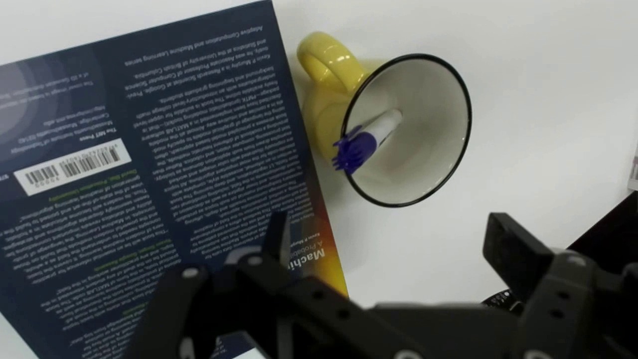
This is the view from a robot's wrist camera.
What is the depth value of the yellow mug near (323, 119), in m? approximately 0.252 meters
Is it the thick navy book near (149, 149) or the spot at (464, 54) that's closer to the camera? the thick navy book near (149, 149)
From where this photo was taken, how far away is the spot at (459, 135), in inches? approximately 9.8 inches
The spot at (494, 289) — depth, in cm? approximately 46.0 centimeters
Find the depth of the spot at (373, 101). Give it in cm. approximately 29.0 centimeters
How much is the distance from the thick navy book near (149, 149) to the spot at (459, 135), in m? approximately 0.198 meters
